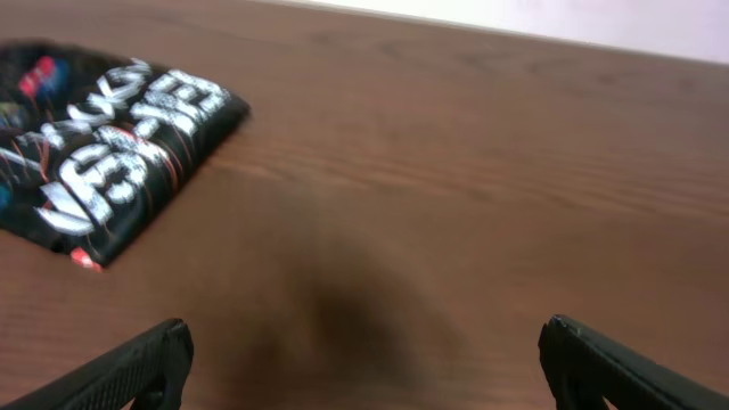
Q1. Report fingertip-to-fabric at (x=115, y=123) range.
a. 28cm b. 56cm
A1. a

